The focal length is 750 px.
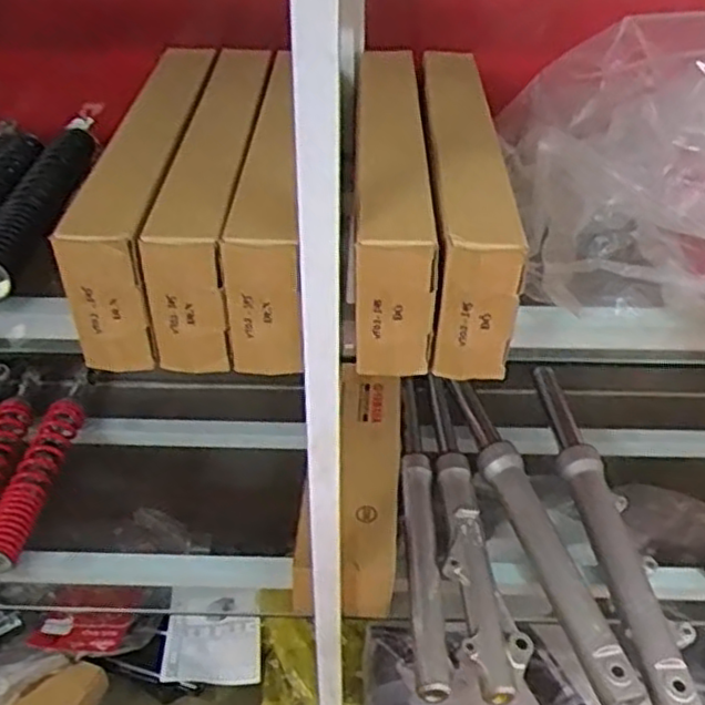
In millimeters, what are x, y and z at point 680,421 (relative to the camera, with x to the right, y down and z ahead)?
(472, 100, 1084)

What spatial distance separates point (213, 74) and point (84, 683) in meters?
0.843

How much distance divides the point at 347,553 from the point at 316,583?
0.151 feet

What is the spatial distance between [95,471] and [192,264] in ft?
2.540

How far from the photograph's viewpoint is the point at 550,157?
572mm

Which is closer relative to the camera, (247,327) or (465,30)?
(247,327)

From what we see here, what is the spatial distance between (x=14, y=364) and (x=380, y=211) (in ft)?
2.402

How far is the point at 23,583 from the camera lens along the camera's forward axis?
2.760 ft

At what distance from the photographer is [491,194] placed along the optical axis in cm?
50.6

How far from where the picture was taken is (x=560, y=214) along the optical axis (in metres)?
0.636

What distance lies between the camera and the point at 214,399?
3.608 feet

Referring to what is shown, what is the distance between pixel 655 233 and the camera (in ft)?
1.894

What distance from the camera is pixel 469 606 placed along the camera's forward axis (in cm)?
77.3

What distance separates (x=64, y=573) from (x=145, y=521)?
355mm

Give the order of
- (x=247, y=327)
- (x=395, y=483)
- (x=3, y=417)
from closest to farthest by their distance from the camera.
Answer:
(x=247, y=327)
(x=395, y=483)
(x=3, y=417)

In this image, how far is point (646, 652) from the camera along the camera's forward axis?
2.378 ft

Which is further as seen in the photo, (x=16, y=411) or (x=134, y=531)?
(x=134, y=531)

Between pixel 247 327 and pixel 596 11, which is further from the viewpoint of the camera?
pixel 596 11

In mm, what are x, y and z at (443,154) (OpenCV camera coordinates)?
(69, -148, 564)

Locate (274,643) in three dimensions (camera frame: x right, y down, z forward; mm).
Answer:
(-113, 423, 1093)

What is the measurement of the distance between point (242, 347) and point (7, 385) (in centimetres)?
67.1

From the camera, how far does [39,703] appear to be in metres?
1.031

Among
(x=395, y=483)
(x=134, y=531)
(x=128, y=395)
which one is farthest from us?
(x=134, y=531)
